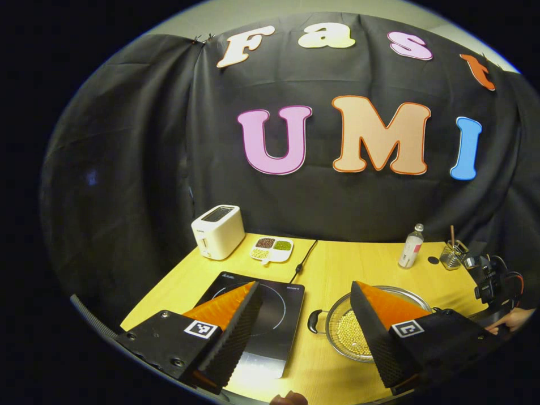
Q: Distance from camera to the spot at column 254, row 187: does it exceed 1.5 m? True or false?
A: False.
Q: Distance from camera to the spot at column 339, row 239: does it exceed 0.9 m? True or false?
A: False.
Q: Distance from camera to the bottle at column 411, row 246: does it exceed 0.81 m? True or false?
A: False.
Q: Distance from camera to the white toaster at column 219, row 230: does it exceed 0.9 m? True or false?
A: False.
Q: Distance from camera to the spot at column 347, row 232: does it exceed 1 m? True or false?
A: False.
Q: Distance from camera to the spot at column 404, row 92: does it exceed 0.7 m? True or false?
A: False.
